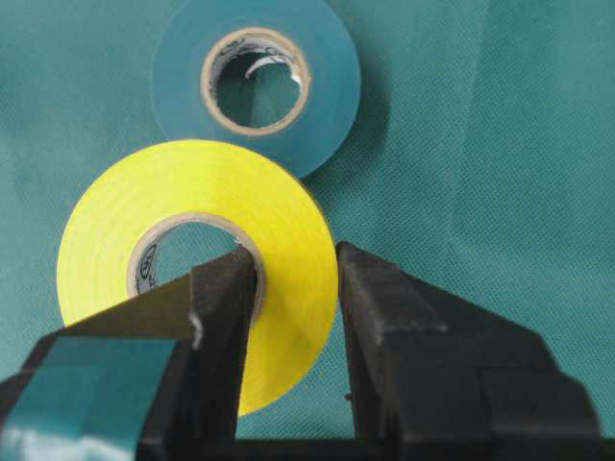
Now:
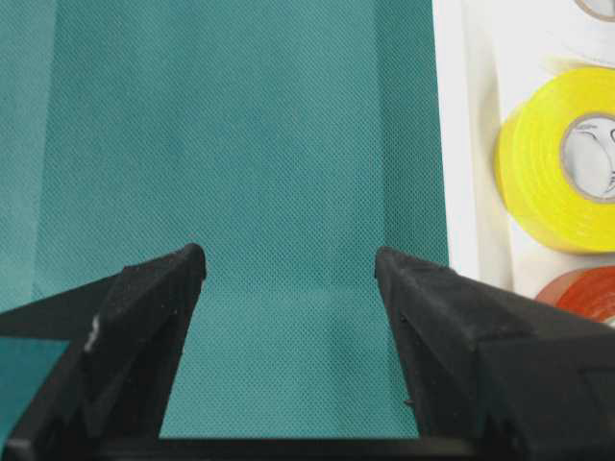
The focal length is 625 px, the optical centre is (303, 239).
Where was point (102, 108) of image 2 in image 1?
[532, 57]
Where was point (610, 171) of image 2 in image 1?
out of view
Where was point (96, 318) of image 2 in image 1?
on the gripper
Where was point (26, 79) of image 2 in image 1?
[459, 19]
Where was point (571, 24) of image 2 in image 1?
out of view
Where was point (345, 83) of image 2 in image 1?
out of view
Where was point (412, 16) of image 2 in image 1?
out of view
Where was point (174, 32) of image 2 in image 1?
out of view
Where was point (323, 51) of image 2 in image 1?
out of view
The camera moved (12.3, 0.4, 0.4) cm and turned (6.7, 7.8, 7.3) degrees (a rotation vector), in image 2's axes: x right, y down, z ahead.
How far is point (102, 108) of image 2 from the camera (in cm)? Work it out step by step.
Match in image 1: (532, 57)
Lens distortion: small
Without the rotation = (532, 57) rotated by (-6.7, -7.8, -7.3) degrees = (416, 119)
Parallax in x = 416 - 102 = 314 px
Pixels from centre = 416 - 303 = 113 px
Depth = (focal length * move right - pixels from centre * move ahead) / parallax = (625 * 12.3 - 113 * 0.4) / 314 = (7687.5 - 45.2) / 314 = 7642.3 / 314 = 24.3 cm
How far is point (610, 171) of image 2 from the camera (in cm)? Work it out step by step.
Match in image 1: out of view, so can't triangulate
Depth by eye ≈ 26.4 cm
